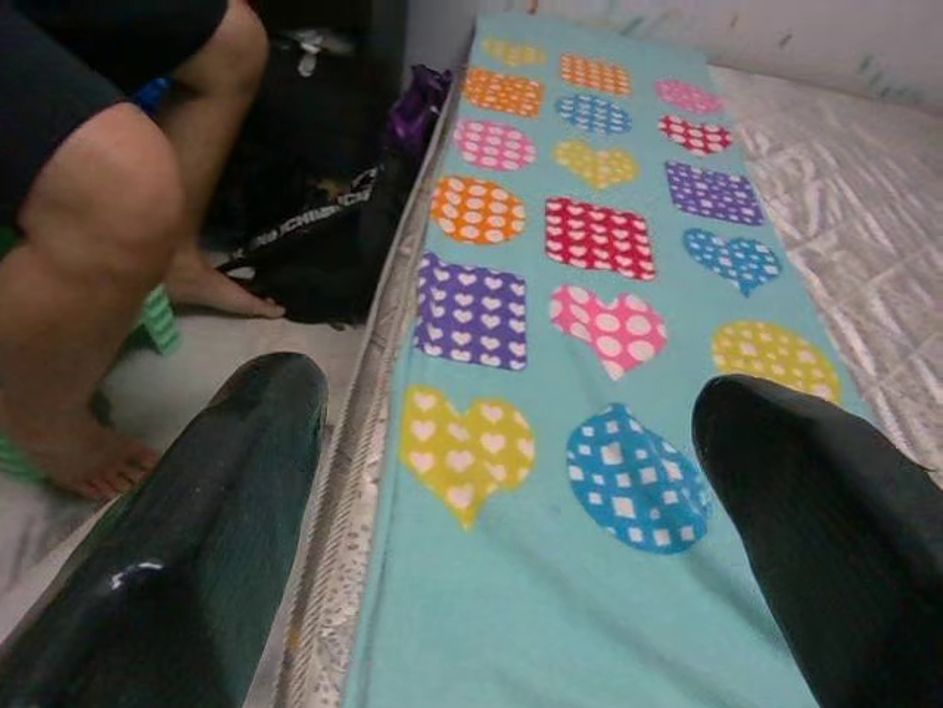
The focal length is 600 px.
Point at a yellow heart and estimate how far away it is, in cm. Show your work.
Pixel: (469, 456)
Edge pixels: (413, 386), (510, 489)
Apparent size = sqrt((510 - 413)**2 + (489 - 386)**2) = 141 px
Physical size ~ 12.5 cm
Depth = focal length * physical size / apparent size = 600 * 12.5 / 141 = 53.2 cm
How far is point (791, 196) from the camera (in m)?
0.920
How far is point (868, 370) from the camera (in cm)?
65.5
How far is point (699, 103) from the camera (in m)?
1.109
